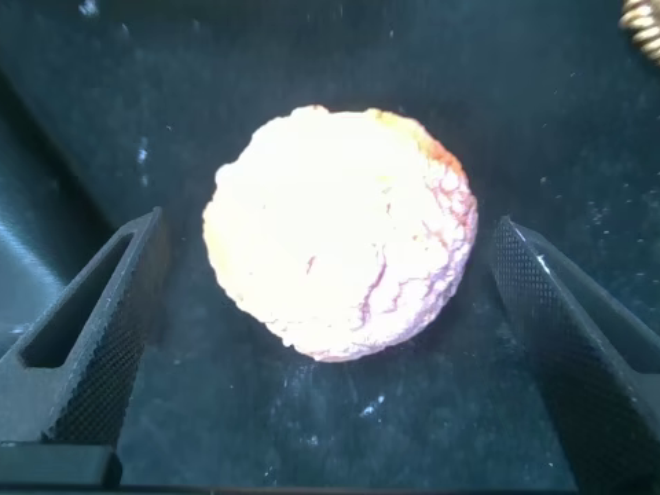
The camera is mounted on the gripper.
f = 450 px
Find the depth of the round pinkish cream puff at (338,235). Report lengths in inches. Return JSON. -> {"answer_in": 4.2}
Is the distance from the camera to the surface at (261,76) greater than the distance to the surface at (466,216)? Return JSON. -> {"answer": true}
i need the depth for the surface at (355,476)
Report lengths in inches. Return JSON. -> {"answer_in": 6.6}
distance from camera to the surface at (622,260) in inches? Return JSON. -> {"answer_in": 6.2}
